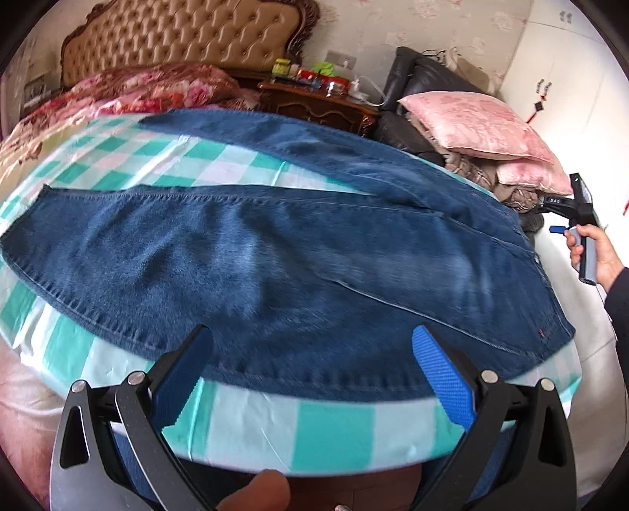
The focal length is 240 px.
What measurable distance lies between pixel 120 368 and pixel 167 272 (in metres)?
0.09

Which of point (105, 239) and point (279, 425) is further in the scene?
point (105, 239)

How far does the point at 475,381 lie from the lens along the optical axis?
2.45 inches

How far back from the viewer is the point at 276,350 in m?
0.16

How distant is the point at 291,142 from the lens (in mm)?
382

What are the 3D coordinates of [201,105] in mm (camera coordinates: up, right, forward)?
(638, -461, 775)

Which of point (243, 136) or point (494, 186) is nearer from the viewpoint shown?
point (243, 136)

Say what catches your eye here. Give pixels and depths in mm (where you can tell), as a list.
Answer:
- wooden nightstand (319, 102): 925 mm
- tufted headboard (177, 39)
- teal-and-white checked cloth (315, 429): 136 mm

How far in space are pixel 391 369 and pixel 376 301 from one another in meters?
0.06

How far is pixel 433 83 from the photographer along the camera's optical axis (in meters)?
0.85

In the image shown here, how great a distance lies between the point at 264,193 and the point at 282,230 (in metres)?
0.07

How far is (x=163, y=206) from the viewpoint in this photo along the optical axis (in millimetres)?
226

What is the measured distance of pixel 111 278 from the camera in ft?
0.52

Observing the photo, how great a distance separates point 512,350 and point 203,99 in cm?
118.0

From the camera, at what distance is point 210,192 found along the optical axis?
256mm

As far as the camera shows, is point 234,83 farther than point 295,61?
No

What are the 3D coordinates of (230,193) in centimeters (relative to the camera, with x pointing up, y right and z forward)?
(7.7, -9.5, 26.2)

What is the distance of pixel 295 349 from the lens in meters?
0.17
